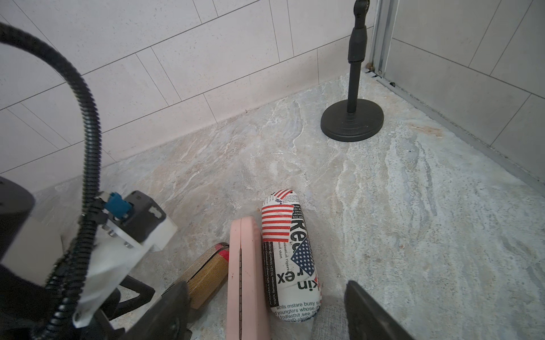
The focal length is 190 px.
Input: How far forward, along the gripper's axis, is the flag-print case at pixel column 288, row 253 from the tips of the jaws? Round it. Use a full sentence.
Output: The fingertips would draw even with the flag-print case at pixel column 288, row 253 after a forward move of 11 cm.
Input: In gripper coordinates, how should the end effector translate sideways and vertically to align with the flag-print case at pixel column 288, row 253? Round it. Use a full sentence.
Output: Aligning the claw with the flag-print case at pixel column 288, row 253 in gripper coordinates takes 3 cm right and 9 cm down.
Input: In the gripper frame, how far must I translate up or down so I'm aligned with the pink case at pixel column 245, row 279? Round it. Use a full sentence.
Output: The up/down offset of the pink case at pixel column 245, row 279 from the tool axis, in the gripper frame, is 8 cm down.
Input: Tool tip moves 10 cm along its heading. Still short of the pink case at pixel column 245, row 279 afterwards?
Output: no
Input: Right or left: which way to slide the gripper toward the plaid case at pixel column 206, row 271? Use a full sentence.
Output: From the hand's current position, the plaid case at pixel column 206, row 271 is to the left.
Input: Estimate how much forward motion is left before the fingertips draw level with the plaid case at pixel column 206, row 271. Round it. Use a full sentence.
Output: Depth-wise, along the approach, the plaid case at pixel column 206, row 271 lies in front of the fingers by 9 cm.
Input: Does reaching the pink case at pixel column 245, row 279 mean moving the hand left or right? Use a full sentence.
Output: With the gripper as reference, the pink case at pixel column 245, row 279 sits to the left.
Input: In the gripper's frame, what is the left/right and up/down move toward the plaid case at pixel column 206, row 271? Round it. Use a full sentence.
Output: In the tool frame, pointing the fingers straight at the plaid case at pixel column 206, row 271 calls for a shift of 7 cm left and 10 cm down.
